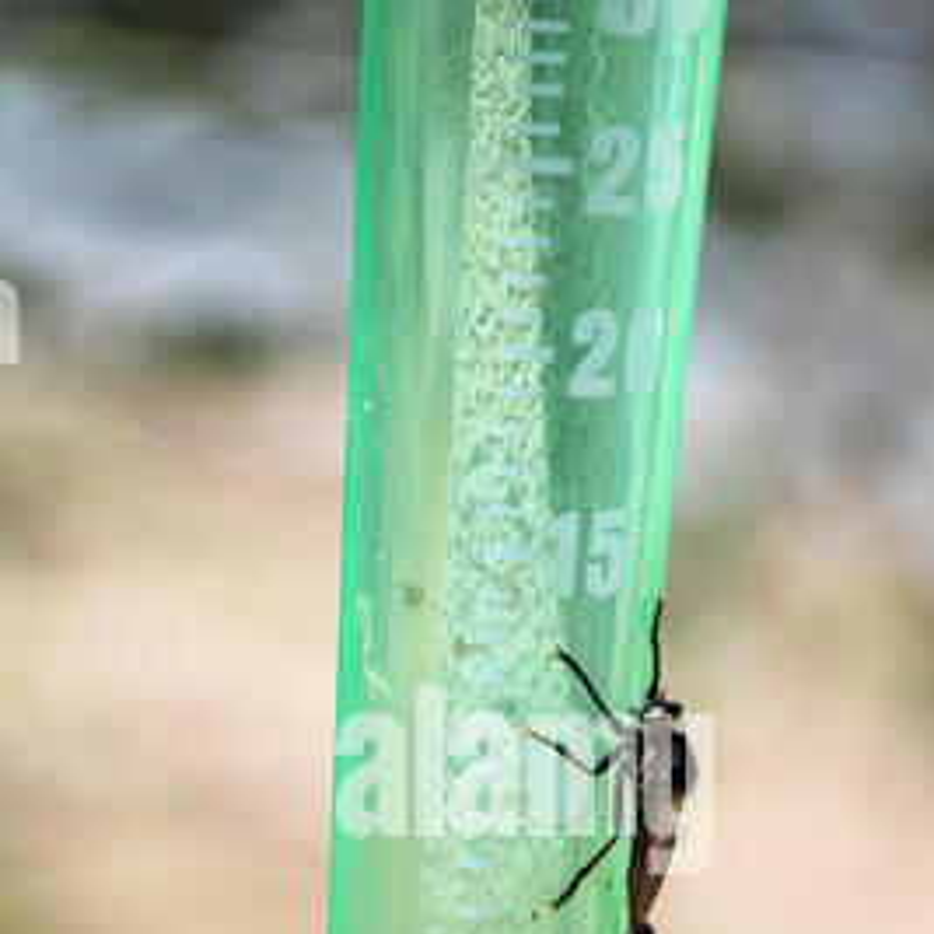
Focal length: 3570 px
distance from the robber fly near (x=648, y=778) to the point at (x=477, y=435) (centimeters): 3.8
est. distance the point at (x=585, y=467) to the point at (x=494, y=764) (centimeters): 2.9
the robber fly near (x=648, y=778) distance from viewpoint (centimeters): 34.8
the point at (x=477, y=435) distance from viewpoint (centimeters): 33.5
